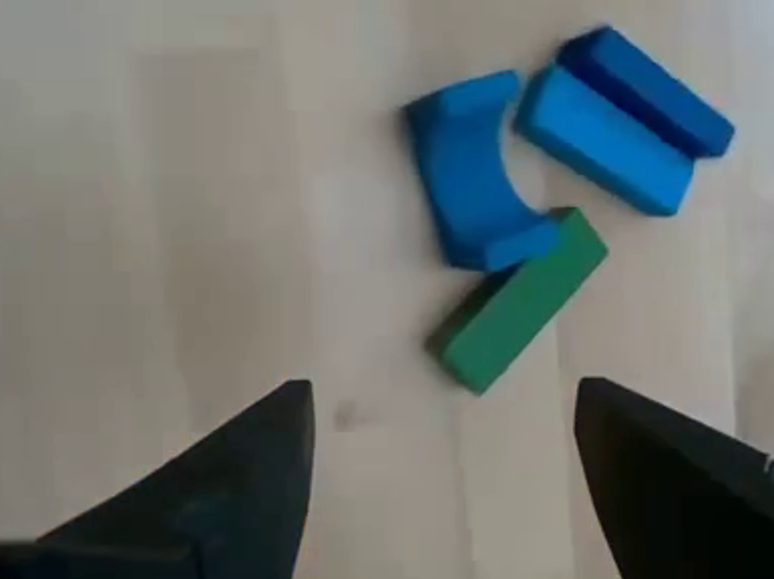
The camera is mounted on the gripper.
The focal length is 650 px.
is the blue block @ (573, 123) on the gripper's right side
yep
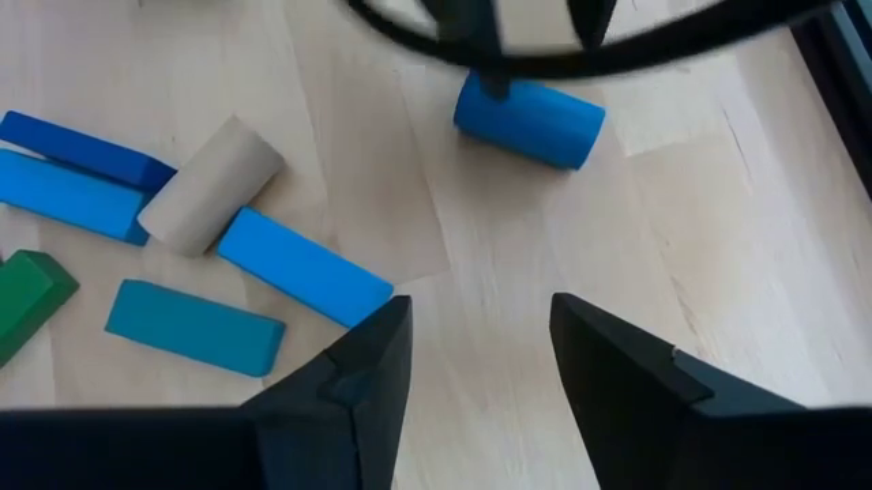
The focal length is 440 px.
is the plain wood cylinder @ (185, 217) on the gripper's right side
nope
